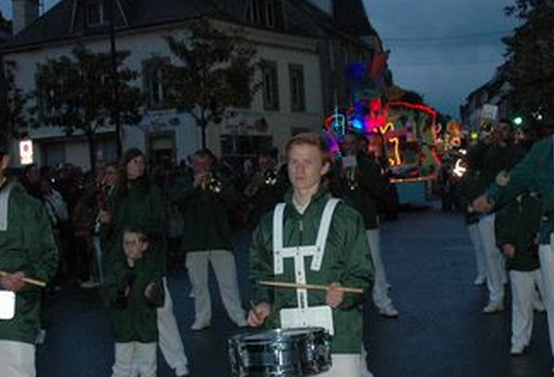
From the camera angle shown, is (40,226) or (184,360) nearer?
(40,226)

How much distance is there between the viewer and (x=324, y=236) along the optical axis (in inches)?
197

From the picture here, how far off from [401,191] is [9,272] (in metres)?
30.5

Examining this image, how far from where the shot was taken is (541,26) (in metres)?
24.9

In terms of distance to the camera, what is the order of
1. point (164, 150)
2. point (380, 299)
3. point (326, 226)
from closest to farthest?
point (326, 226) < point (380, 299) < point (164, 150)

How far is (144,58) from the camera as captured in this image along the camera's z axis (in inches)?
1788

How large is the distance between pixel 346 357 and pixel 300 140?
1.12 m

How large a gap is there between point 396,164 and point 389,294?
89.7 feet

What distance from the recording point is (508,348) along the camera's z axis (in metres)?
9.69

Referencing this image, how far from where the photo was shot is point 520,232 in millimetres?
9282

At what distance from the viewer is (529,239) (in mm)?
9260

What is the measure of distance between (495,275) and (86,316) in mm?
5587

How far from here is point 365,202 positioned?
11.4 meters

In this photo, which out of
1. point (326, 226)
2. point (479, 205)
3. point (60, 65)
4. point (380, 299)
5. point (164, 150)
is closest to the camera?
point (326, 226)

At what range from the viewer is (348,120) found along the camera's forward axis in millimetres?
40982

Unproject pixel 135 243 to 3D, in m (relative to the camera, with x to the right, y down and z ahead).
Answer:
(-1.17, 0.45, 8.47)

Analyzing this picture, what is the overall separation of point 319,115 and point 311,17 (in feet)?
18.8

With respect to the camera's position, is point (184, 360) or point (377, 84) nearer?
point (184, 360)

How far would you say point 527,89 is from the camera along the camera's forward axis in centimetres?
2528

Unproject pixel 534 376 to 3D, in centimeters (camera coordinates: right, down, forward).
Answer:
(215, 156, 836)

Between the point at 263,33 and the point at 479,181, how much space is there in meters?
38.2

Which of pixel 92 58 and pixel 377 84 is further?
pixel 377 84

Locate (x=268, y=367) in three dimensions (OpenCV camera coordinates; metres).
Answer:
(-0.04, 0.84, 4.75)
